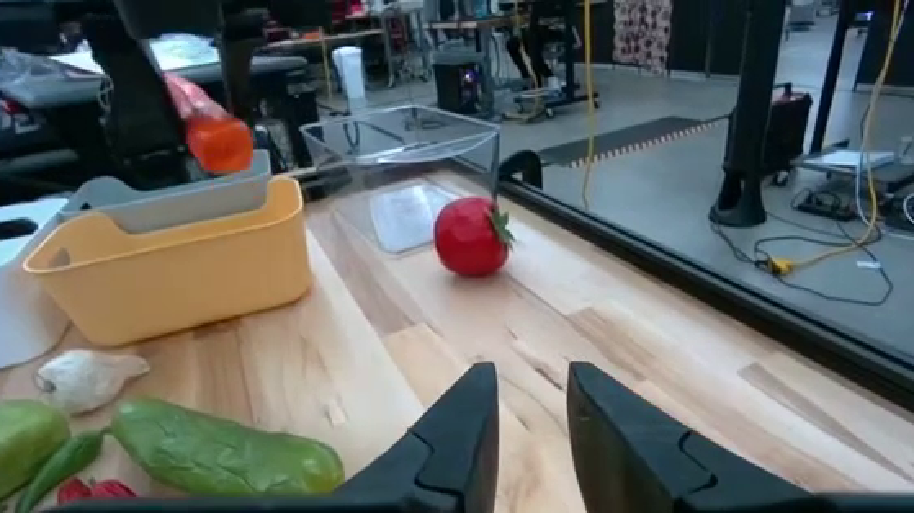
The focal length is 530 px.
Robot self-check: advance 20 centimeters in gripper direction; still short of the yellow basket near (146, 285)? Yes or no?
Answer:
yes
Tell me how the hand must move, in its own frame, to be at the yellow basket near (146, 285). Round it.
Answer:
left 27 centimeters, down 8 centimeters, forward 28 centimeters
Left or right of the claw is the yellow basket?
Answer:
left
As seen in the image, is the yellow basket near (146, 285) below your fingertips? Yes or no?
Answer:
no
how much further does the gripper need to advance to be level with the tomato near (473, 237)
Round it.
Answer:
approximately 34 centimeters
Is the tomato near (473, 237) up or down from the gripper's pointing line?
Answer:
down
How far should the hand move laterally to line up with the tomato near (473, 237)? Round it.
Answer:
left 2 centimeters
